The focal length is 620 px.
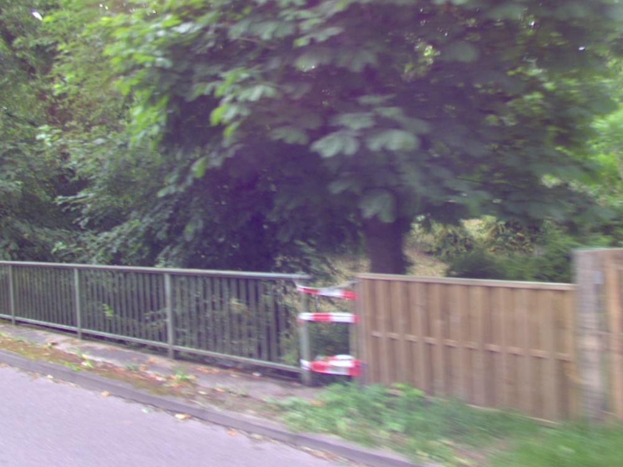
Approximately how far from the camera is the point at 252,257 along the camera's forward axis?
337 inches

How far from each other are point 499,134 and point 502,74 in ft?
2.56

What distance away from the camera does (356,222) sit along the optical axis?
646 cm

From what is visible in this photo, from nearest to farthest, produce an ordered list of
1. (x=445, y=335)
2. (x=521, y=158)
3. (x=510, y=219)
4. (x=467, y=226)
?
1. (x=510, y=219)
2. (x=521, y=158)
3. (x=467, y=226)
4. (x=445, y=335)

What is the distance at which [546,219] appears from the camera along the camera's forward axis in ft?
18.7

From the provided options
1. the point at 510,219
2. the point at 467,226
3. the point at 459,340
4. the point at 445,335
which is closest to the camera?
the point at 510,219

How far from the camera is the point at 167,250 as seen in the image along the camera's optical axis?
8.75 meters

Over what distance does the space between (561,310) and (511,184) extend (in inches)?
79.0

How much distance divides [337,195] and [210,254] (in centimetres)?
320

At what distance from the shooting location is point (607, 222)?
6119mm

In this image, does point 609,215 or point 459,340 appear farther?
point 459,340

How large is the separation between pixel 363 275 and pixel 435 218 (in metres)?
0.92

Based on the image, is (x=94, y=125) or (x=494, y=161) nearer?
(x=494, y=161)

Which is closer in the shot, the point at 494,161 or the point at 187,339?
the point at 494,161

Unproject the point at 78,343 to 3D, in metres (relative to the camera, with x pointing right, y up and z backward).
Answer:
(-6.26, -2.88, -16.54)

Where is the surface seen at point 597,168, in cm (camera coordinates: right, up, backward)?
(281, 62, -618)

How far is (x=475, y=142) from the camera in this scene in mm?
5345

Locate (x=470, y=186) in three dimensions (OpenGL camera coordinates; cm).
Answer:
(129, 37, -506)

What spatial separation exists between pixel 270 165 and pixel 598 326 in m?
3.54

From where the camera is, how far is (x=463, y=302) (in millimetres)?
4678

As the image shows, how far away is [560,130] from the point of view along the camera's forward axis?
6.19 meters

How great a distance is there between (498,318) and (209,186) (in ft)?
16.3

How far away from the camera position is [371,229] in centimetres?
700
